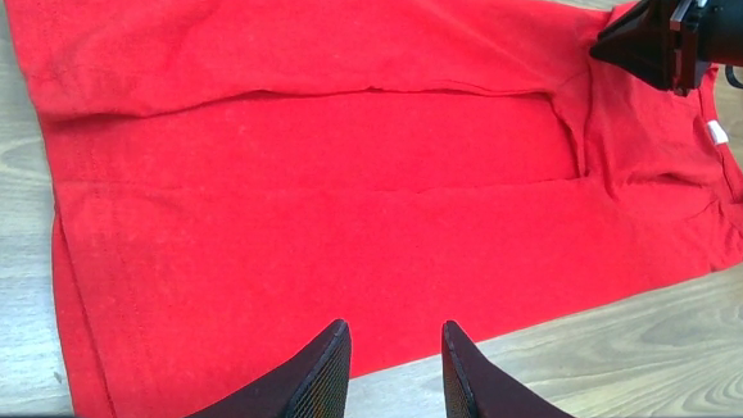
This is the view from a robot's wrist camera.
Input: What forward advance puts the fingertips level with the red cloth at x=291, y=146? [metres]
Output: 0.170 meters more.
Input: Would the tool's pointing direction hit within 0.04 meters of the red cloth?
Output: no
